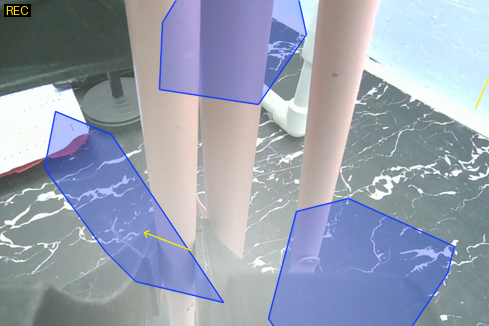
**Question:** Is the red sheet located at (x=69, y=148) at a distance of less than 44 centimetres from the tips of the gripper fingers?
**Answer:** yep

